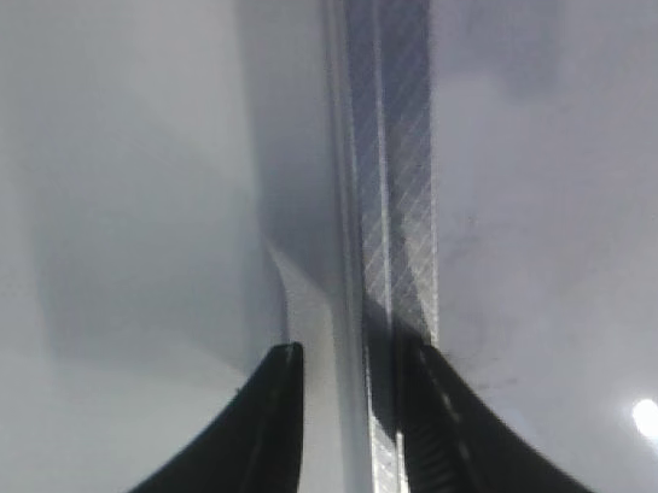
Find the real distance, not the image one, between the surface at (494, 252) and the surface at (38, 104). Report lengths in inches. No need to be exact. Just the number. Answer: 4
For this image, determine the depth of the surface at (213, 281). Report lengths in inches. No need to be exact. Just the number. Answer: 5
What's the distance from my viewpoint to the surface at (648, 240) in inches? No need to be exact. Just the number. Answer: 6
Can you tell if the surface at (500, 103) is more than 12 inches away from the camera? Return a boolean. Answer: false
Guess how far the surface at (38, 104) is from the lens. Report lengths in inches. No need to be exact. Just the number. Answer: 5
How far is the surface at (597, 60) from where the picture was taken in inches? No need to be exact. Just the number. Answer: 5
